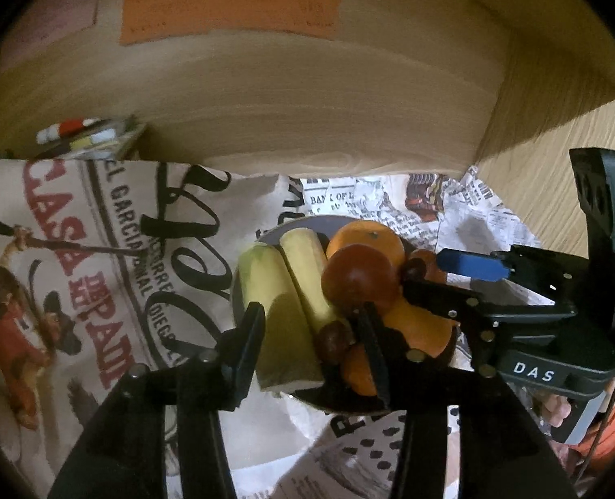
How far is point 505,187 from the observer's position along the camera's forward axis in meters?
0.311

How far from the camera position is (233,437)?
0.402 feet

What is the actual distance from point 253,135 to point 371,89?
0.145m

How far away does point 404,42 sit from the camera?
192mm

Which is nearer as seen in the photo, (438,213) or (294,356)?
(294,356)

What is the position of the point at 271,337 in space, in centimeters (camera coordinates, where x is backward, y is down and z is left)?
(-12.9, 4.8, 2.0)

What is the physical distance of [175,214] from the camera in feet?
0.558

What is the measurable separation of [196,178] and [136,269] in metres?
0.085

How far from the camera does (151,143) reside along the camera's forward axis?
0.649 ft

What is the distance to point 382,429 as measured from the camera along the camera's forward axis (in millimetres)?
137

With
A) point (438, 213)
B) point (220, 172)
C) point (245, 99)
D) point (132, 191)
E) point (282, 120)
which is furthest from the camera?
point (438, 213)

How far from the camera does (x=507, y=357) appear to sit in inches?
2.74

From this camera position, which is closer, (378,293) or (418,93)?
(378,293)

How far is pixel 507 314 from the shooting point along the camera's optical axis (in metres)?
0.087

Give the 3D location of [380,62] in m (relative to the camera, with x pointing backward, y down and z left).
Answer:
(-0.209, -0.207, -0.080)

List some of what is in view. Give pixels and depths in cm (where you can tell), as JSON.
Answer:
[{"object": "small dark plum", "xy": [333, 340], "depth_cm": 14.5}, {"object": "printed cloth", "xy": [89, 247]}]

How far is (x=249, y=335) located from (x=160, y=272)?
143mm

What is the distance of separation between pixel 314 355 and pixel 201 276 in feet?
0.427
